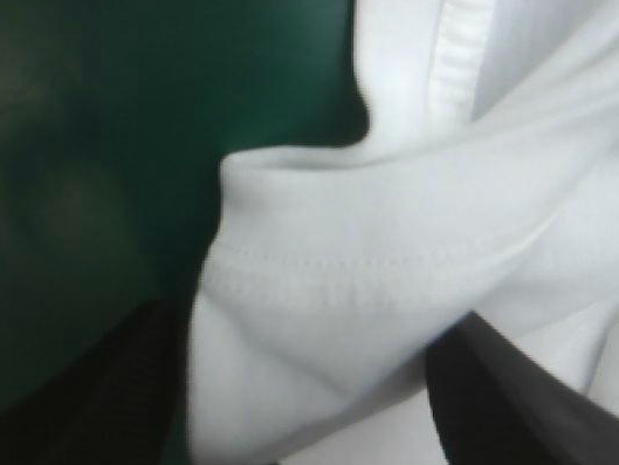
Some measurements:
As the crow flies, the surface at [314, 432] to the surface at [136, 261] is 0.050 m.
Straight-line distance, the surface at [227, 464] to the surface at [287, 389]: 0.022 m.
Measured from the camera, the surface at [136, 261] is 0.121 m away.
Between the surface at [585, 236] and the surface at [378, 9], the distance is 0.060 m.
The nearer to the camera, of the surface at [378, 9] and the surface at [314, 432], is the surface at [378, 9].
